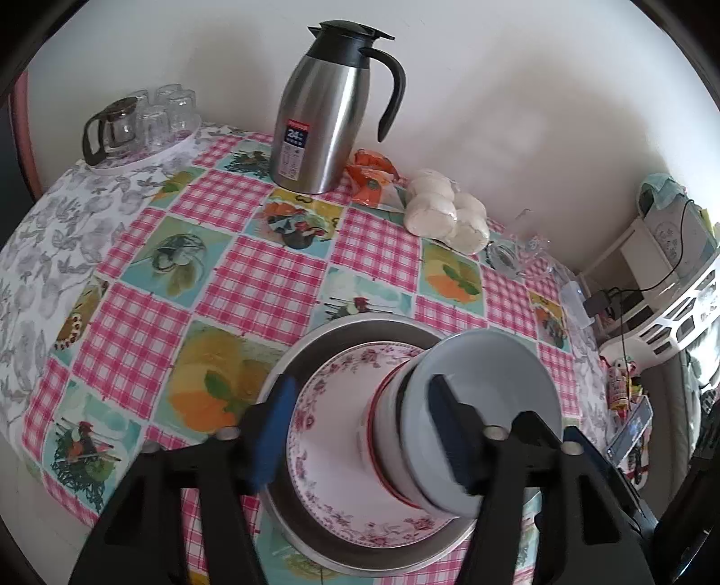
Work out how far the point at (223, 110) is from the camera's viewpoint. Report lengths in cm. 44.3 centimeters
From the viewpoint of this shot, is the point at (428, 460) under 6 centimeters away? No
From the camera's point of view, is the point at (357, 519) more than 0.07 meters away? Yes
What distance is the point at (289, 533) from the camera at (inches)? 5.5 inches
